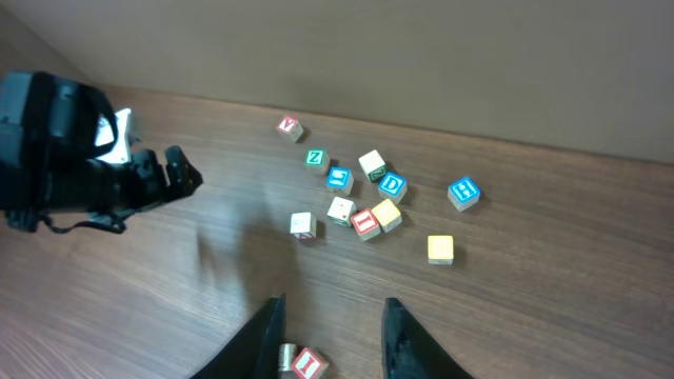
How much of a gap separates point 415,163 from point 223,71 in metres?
0.367

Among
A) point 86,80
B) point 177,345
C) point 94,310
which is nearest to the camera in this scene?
point 177,345

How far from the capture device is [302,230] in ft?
1.584

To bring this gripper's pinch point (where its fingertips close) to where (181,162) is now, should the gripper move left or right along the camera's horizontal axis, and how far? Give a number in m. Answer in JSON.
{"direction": "left", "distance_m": 0.184}

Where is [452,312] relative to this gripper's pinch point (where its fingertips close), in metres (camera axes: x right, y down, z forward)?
(0.146, 0.118, 0.324)

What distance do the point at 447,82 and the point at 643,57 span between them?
193 millimetres

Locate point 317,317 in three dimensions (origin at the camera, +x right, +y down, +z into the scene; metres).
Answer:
(-0.022, 0.172, 0.455)

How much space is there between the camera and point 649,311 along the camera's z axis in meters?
0.372

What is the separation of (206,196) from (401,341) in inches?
22.44

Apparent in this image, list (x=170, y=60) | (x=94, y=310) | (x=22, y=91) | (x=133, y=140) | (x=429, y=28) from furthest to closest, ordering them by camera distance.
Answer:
(x=170, y=60), (x=94, y=310), (x=133, y=140), (x=429, y=28), (x=22, y=91)

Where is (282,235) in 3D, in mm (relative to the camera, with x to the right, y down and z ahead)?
(-78, 72, 521)

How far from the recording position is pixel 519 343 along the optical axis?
0.387 meters

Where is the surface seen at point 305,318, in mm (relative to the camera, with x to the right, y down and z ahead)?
(-37, 175, 457)

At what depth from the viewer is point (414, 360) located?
2.43 inches

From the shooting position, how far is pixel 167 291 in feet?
1.724

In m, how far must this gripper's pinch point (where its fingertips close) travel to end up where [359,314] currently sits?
0.373

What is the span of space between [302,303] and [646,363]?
386 millimetres

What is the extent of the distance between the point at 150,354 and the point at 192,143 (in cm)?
36.6

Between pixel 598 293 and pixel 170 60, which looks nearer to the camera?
pixel 598 293

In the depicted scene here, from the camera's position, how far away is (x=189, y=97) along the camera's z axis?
0.716 metres

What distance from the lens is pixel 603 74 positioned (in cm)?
35.9

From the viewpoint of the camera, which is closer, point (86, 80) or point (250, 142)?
point (250, 142)

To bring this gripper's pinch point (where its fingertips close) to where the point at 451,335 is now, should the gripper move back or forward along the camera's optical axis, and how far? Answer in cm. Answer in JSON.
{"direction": "forward", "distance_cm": 31.3}

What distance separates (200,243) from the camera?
1.805ft

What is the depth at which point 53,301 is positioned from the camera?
0.568m

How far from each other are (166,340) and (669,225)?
0.670 meters

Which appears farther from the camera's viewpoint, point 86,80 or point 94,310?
point 86,80
